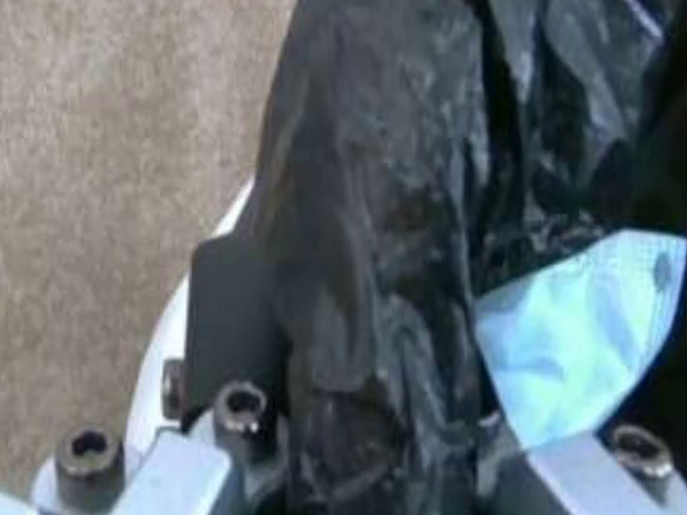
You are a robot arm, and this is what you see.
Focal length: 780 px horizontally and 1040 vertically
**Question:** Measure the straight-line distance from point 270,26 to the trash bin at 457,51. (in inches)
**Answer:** 18.9 in.

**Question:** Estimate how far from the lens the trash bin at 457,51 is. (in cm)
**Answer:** 9.8 cm.

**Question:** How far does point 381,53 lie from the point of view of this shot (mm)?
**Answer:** 98 mm.

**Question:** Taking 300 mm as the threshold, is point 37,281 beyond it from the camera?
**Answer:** Yes.

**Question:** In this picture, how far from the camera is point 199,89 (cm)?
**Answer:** 51.3 cm.

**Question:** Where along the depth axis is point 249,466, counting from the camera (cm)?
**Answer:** 9.9 cm.

